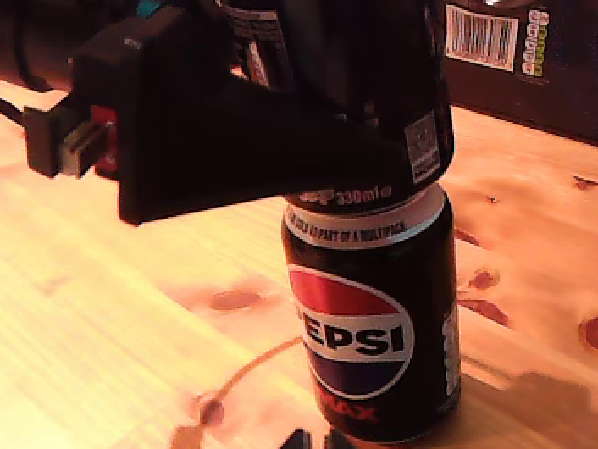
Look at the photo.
Point (x=471, y=277) lies at roughly 16 in from the camera.
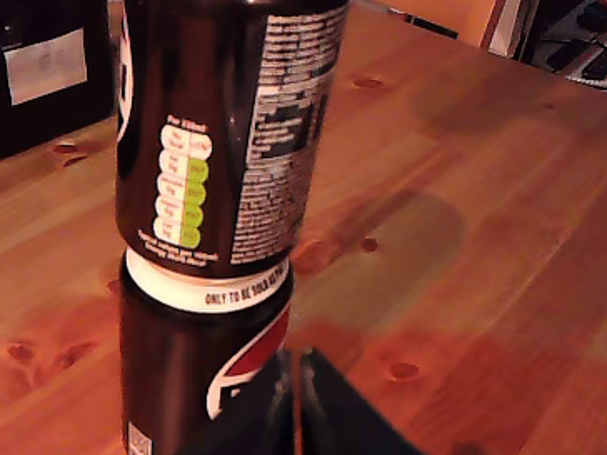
Point (x=324, y=242) lies at roughly 18 in from the camera.
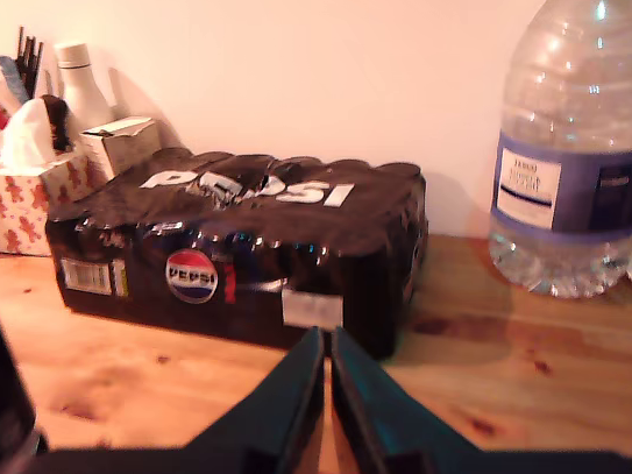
Point (x=332, y=273) lies at roughly 19 in from the camera.
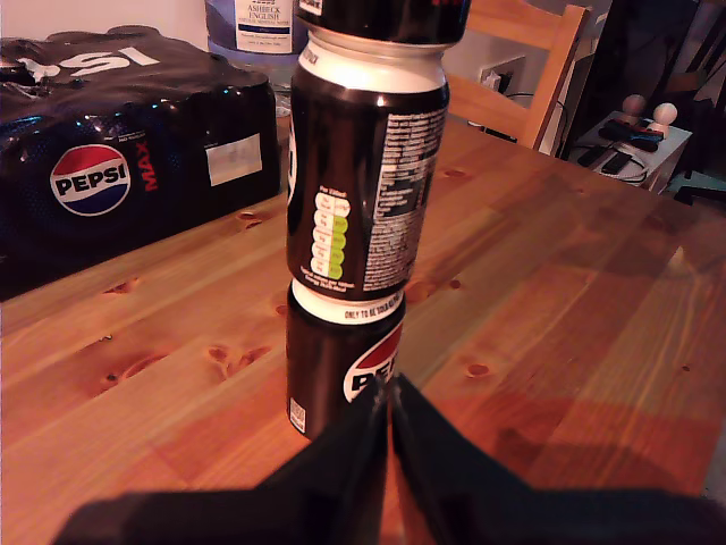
Point (x=203, y=135) lies at roughly 18 in from the camera.
